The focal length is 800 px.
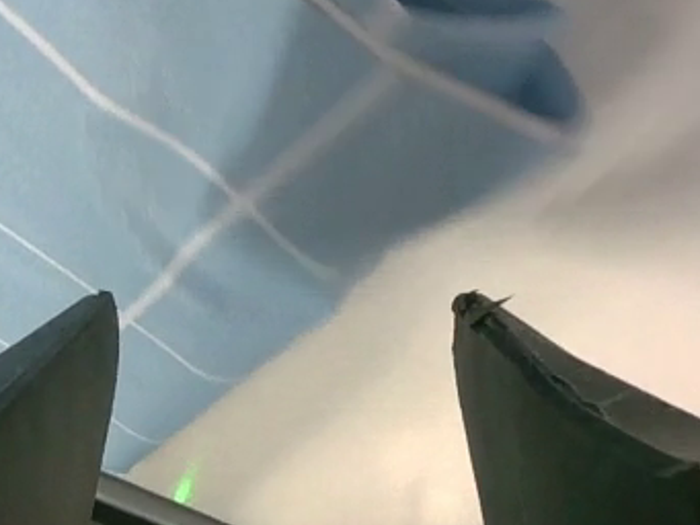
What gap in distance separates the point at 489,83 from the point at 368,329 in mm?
97

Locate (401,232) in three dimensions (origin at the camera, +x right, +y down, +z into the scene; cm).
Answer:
(1.0, -0.6, 16.6)

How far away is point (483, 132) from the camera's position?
13.6 centimetres

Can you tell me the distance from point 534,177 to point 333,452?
0.164 metres

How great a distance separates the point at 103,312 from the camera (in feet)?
0.447

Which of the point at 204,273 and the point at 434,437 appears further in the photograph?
the point at 434,437

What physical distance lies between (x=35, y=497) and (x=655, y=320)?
13.2cm

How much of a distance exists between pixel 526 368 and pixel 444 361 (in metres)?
0.109

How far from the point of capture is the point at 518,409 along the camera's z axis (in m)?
0.111

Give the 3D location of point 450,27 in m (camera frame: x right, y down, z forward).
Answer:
(0.015, -0.036, 0.121)

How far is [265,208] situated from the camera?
16.8 centimetres

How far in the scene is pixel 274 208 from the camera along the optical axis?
0.167m

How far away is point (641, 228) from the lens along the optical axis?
0.512 ft

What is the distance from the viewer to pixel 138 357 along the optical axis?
247mm

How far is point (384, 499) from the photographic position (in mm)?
311

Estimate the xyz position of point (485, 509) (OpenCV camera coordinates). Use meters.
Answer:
(0.021, 0.039, 0.132)

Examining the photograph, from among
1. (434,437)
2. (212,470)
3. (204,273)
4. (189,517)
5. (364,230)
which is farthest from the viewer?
(189,517)

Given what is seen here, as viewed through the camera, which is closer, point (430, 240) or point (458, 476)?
point (430, 240)

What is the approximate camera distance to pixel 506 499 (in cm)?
11.8

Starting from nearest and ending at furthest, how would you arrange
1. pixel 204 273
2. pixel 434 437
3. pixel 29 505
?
pixel 29 505 → pixel 204 273 → pixel 434 437

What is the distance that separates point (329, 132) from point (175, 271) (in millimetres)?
74

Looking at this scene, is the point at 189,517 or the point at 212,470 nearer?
the point at 212,470

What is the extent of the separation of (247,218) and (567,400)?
93 millimetres
